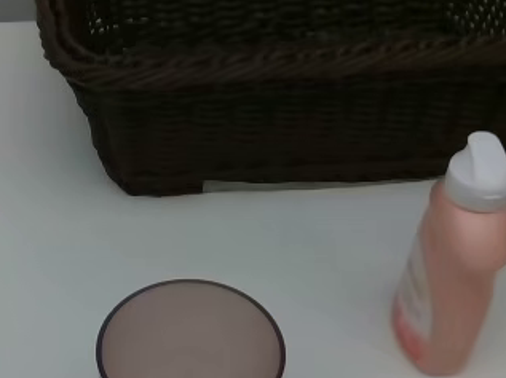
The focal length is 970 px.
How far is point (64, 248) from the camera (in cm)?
52.3
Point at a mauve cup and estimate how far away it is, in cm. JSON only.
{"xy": [190, 353], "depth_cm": 39.9}
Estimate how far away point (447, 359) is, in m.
0.463
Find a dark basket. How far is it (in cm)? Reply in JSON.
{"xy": [219, 59], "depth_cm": 46.8}
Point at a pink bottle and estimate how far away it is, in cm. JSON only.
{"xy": [465, 238], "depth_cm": 41.3}
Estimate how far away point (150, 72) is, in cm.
46.2
